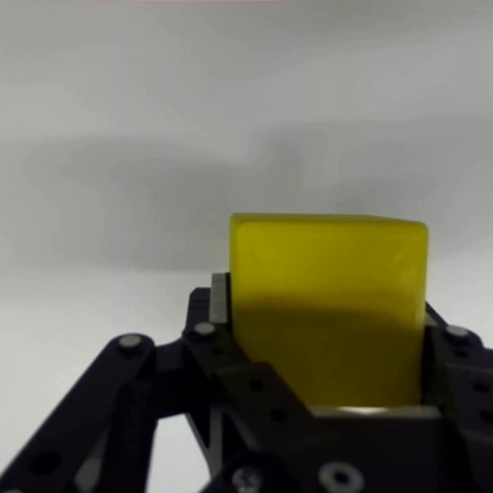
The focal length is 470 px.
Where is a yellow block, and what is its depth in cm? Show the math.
Pixel: (325, 269)
Edge pixels: (232, 308), (424, 312)
Span in pixels = √((424 − 232)² + (312 − 308)²) = 192 px
Real span ≈ 5.2 cm
Distance from the camera = focal length × real span ÷ span in pixels = 470 × 5.2 ÷ 192 = 12.7 cm
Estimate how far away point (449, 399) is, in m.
0.092
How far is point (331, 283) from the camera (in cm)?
12.8
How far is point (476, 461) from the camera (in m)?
0.073
